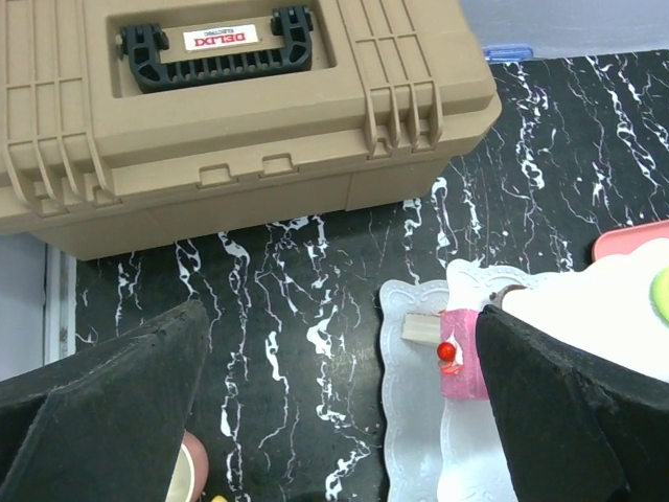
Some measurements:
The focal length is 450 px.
Estimate the camera's range to the point at (92,292). 50.2 centimeters.
Given the point at (207,135) and the point at (326,410), return the one closer to the camera. The point at (207,135).
What's the distance to the point at (378,304) from the camera position? 51.3 centimeters.
Quick one: the point at (353,122) or the point at (127,350), which is farther out from the camera? The point at (353,122).
